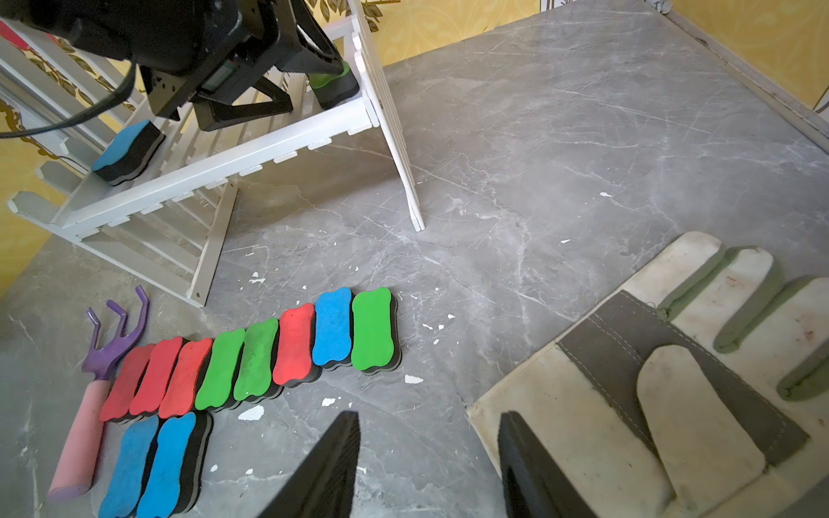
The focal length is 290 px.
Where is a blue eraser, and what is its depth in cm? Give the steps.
Location: (332, 340)
Endpoints: (331, 368), (333, 292)
Size in pixels = sqrt((333 - 331)**2 + (368 - 292)**2) = 76 px
True size ~ 6.7 cm
Depth = focal length * true size / size in pixels = 290 * 6.7 / 76 = 25.6 cm
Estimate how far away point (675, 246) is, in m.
0.245
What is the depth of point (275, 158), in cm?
21.7
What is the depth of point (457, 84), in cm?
46.3
